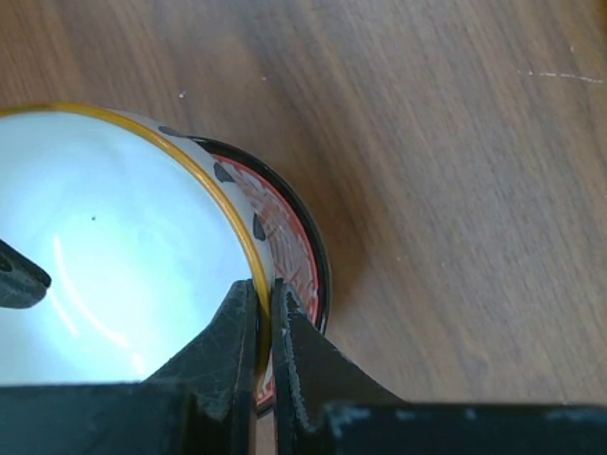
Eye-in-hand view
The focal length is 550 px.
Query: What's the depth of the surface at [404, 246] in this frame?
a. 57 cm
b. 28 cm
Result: b.
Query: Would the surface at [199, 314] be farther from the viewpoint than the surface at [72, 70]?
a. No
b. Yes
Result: a.
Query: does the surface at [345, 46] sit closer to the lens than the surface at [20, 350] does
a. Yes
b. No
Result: b.
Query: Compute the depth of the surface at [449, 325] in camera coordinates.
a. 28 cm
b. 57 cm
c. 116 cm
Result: a.
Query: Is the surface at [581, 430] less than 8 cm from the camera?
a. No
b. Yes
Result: b.
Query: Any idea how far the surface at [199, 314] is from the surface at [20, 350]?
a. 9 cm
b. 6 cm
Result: b.
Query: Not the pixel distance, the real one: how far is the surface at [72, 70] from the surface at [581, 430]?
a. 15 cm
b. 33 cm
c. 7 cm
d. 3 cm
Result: b.
